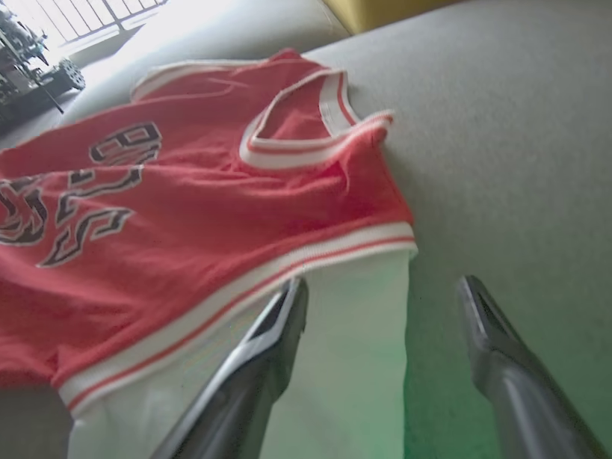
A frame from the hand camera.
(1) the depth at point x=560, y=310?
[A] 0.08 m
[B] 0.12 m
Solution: [B] 0.12 m
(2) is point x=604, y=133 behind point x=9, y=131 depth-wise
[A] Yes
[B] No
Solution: [B] No
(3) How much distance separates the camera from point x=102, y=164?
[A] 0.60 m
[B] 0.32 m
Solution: [B] 0.32 m
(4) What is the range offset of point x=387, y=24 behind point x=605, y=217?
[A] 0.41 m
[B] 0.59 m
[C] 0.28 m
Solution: [A] 0.41 m
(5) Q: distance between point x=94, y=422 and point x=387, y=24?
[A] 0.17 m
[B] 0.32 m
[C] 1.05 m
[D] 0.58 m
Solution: [D] 0.58 m
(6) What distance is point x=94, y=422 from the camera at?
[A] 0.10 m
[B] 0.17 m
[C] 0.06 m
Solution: [B] 0.17 m
